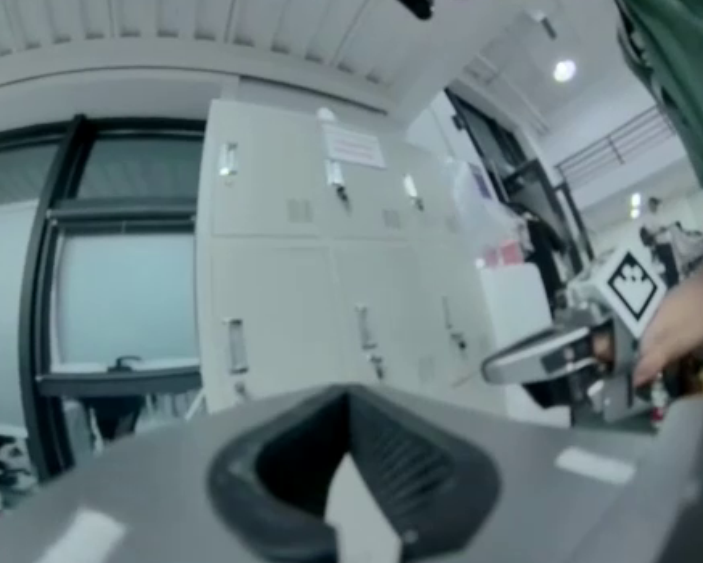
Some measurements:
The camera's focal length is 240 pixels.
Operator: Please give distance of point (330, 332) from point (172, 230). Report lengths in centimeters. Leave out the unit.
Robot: 107.0
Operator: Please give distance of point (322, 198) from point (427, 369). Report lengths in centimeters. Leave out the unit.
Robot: 52.7
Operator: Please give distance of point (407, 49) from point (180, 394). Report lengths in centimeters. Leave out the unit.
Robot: 241.5
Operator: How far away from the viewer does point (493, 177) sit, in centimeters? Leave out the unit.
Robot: 287.7
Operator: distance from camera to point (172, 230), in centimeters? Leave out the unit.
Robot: 104.4
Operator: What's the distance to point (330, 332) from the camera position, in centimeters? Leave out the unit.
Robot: 52.5
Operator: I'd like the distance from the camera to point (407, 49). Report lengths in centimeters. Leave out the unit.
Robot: 122.9
